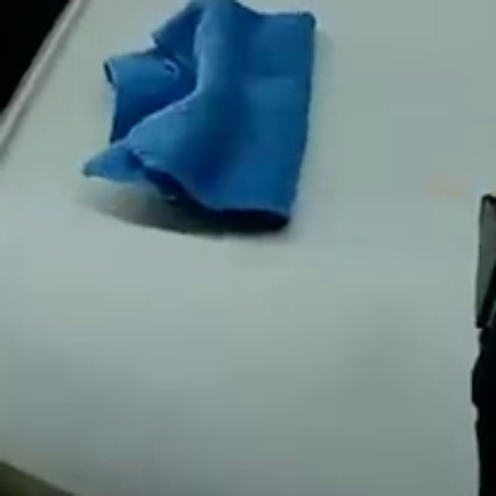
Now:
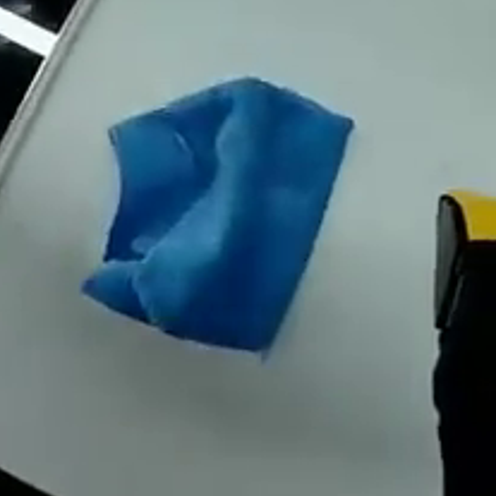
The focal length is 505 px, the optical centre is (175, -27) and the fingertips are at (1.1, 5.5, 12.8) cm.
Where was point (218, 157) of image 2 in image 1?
[197, 55]
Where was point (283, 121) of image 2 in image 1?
[251, 23]
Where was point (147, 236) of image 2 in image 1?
[143, 119]
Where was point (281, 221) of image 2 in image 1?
[269, 103]
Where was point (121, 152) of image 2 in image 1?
[115, 75]
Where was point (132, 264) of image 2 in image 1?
[130, 138]
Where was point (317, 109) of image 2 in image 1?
[281, 18]
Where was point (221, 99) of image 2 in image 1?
[192, 11]
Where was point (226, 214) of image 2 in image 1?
[211, 84]
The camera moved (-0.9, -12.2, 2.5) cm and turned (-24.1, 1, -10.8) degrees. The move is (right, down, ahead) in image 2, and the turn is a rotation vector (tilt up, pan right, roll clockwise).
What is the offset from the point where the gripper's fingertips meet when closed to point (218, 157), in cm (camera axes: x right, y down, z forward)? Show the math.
Match in image 1: (197, 55)
Lens distortion: small
Corrected for the turn = (197, 55) rotated by (24.1, -1, 10.8) degrees = (193, -158)
Disparity in y = -158 - 157 = -315 px
Pixels from centre = -158 - (-27) = -131 px
Depth = (focal length · move down - pixels from centre · move ahead) / disparity = (505 · (-12.2) - (-131) · 2.5) / (-315) = (-6161 - (-327.5)) / (-315) = -5833.5 / (-315) = 18.5 cm
Right of the camera ≈ 1.7 cm
Down from the camera ≈ 7.1 cm
Offset = (right, down, depth) - fingertips = (1.7, 7.1, 18.5) - (1.1, 5.5, 12.8) = (0.6, 1.6, 5.7) cm
Between the fingers? no
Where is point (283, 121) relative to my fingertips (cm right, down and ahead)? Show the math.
Match in image 1: (251, 23)
Lens distortion: small
Corrected for the turn = (251, 23) rotated by (24.1, -1, 10.8) degrees = (255, -180)
Disparity in y = -180 - 121 = -301 px
Pixels from centre = -180 - (-27) = -153 px
Depth = (focal length · move down - pixels from centre · move ahead) / disparity = (505 · (-12.2) - (-153) · 2.5) / (-301) = (-6161 - (-382.5)) / (-301) = -5778.5 / (-301) = 19.2 cm
Right of the camera ≈ 4.3 cm
Down from the camera ≈ 5.9 cm
Offset = (right, down, depth) - fingertips = (4.3, 5.9, 19.2) - (1.1, 5.5, 12.8) = (3.2, 0.4, 6.4) cm
Between the fingers? no
